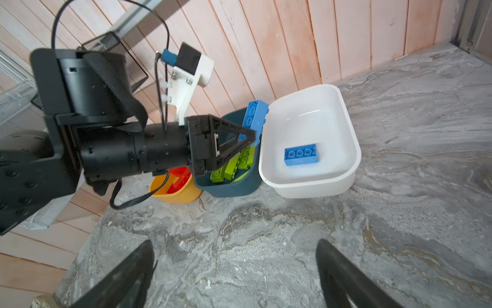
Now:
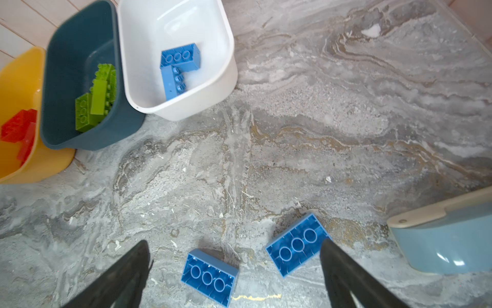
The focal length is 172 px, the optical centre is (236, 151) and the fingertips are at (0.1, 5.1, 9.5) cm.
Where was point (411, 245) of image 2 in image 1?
out of view
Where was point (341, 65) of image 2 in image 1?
out of view
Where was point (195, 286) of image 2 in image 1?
out of view
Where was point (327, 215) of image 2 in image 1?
out of view
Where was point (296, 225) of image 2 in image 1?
out of view
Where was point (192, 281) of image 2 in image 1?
out of view
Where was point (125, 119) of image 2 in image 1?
[247, 184]
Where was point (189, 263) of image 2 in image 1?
out of view
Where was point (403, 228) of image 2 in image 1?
out of view
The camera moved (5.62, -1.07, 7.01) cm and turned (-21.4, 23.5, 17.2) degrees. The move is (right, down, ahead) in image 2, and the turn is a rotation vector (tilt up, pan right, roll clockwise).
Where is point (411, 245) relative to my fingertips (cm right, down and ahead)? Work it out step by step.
Same point in image 1: out of view, so can't triangulate
Depth by eye ≈ 15.3 cm
Right of the camera ≈ 15.6 cm
Down from the camera ≈ 7.8 cm
From the fingertips = (right, down, depth) - fingertips = (15.6, 7.8, 15.3) - (0.1, 5.1, 9.5) = (15.5, 2.7, 5.8) cm
Between the fingers? no
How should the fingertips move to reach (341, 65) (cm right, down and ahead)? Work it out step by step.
Same point in image 1: out of view, so can't triangulate
Depth by eye ≈ 23.6 cm
Right of the camera ≈ 14.5 cm
Down from the camera ≈ -11.0 cm
From the fingertips = (right, down, depth) - fingertips = (14.5, -11.0, 23.6) - (0.1, 5.1, 9.5) = (14.4, -16.1, 14.1) cm
Between the fingers? no
